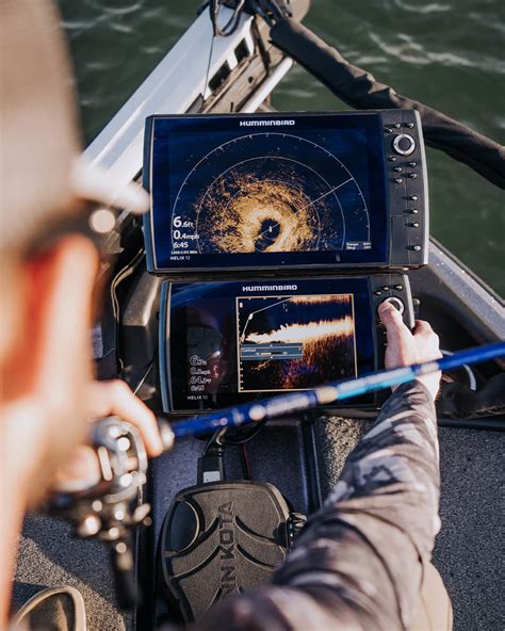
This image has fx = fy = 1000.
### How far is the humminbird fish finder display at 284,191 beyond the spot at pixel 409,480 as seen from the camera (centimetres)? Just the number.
24.5

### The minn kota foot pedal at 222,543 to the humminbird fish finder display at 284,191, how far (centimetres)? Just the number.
44.3

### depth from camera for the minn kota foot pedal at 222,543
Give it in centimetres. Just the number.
123.8

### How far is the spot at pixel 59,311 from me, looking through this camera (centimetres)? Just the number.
72.5

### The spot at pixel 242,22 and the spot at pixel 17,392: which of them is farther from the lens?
spot at pixel 242,22

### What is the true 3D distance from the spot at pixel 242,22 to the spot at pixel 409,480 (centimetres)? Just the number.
92.3

